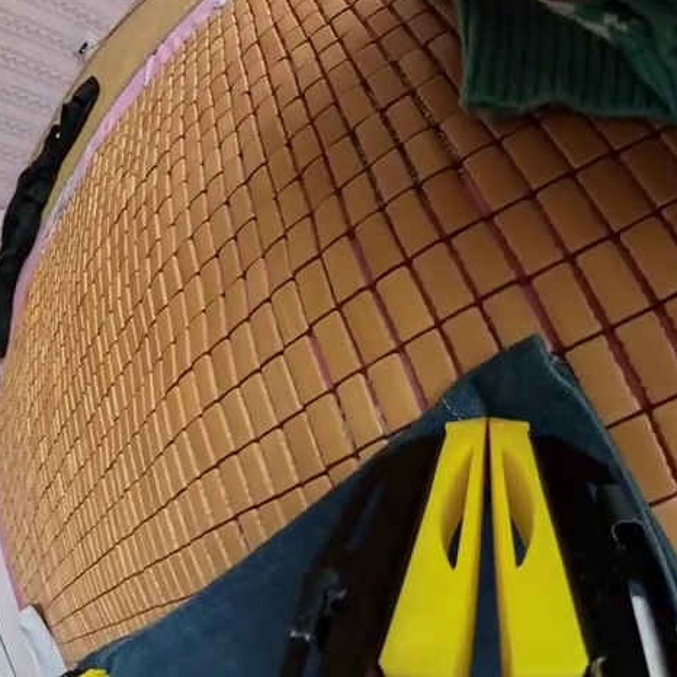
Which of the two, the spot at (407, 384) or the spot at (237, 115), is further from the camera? The spot at (237, 115) is further.
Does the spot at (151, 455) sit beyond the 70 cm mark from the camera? No
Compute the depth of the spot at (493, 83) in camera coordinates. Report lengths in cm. About 17.0 cm from the camera.
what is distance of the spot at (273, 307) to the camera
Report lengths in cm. Close to 26.3 cm.
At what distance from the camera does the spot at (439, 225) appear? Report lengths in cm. The camera is 19.9 cm from the spot at (439, 225).
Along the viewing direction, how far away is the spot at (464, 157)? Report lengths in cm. Roughly 19.9 cm.
